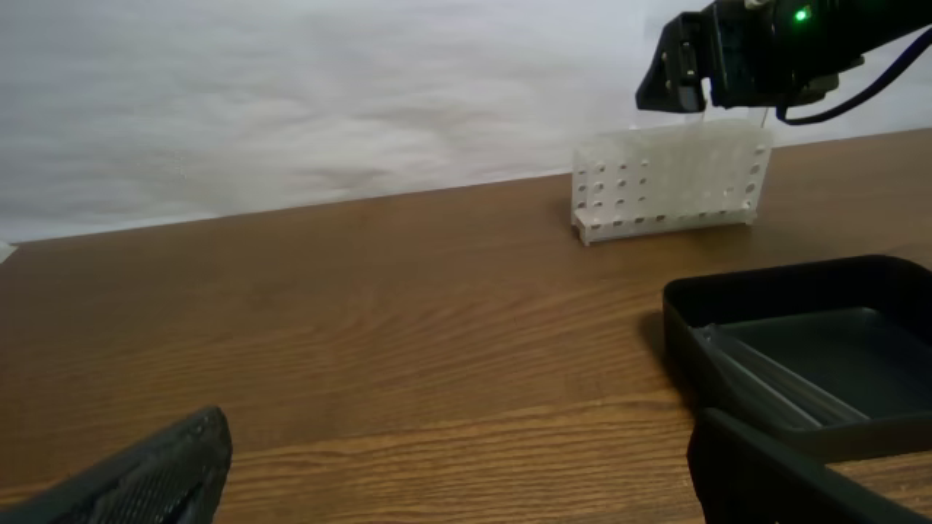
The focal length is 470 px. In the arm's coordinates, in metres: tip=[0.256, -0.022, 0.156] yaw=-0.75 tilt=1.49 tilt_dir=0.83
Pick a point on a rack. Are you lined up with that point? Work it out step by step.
Rack: pixel (670, 184)
Spot straight below the gripper: below the picture
Gap right in the picture ≈ 0.188 m
Gap up in the picture ≈ 0.369 m
Picture right, in the arm's axes = (cos(yaw), sin(yaw)) = (cos(-0.75), sin(-0.75)) = (0.732, -0.682)
Picture up, in the arm's axes = (-sin(yaw), cos(yaw)) = (0.682, 0.732)
Move = gap right * picture right + gap up * picture up = 0.188 * (0.732, -0.682) + 0.369 * (0.682, 0.732) = (0.389, 0.142) m
New position = tip + move = (0.256, -0.022) + (0.389, 0.142) = (0.645, 0.120) m
Distance to move = sqrt(0.389^2 + 0.142^2) = 0.414 m
Lined up (within 0.02 m)? 0.414 >= 0.02, so no
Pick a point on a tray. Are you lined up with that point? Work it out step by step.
Tray: pixel (728, 328)
Spot straight below the gripper: below the picture
Gap right in the picture ≈ 0.181 m
Gap up in the picture ≈ 0.212 m
Picture right, in the arm's axes = (cos(yaw), sin(yaw)) = (cos(-0.75), sin(-0.75)) = (0.732, -0.682)
Picture up, in the arm's axes = (-sin(yaw), cos(yaw)) = (0.682, 0.732)
Move = gap right * picture right + gap up * picture up = 0.181 * (0.732, -0.682) + 0.212 * (0.682, 0.732) = (0.277, 0.032) m
New position = tip + move = (0.256, -0.022) + (0.277, 0.032) = (0.533, 0.010) m
Distance to move = sqrt(0.277^2 + 0.032^2) = 0.279 m
Lined up (within 0.02 m)? 0.279 >= 0.02, so no
